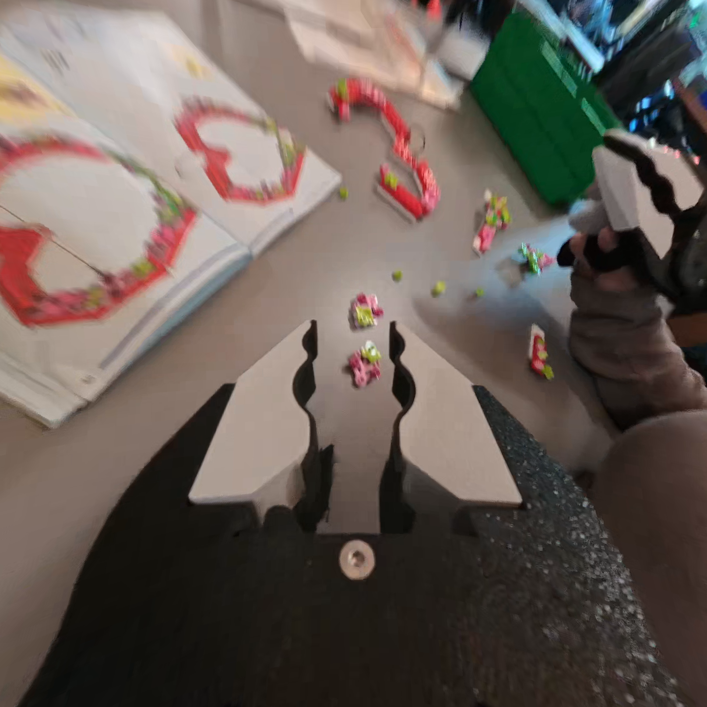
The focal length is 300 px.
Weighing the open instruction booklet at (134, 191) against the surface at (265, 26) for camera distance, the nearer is the open instruction booklet at (134, 191).
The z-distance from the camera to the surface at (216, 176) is 189 millimeters.
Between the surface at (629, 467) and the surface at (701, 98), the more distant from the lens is the surface at (701, 98).
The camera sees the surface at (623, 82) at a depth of 1333 millimeters.
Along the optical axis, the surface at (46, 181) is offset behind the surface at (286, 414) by 50 millimeters.
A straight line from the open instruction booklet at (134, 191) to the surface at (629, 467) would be 361 millimeters long.
